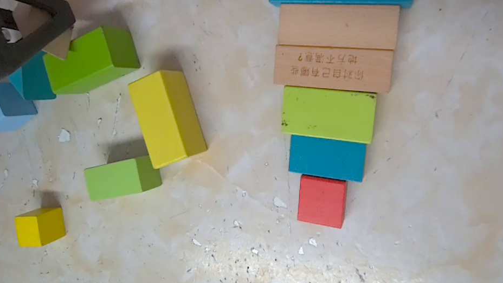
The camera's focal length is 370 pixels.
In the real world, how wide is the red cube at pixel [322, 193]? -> Approx. 3.0 cm.
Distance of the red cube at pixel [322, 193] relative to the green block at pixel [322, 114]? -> Approx. 4.9 cm.
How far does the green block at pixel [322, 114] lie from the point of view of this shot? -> Approx. 23.6 cm.
